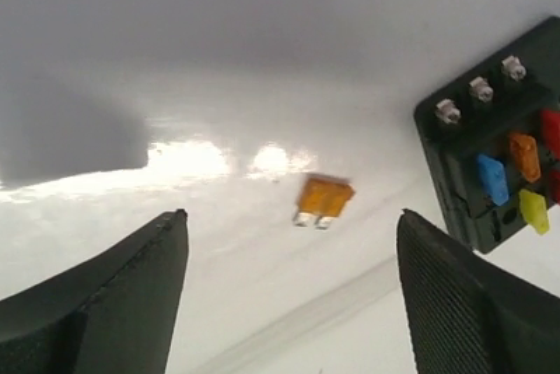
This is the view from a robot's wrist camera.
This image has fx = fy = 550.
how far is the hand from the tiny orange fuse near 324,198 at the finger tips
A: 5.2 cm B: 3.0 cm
A
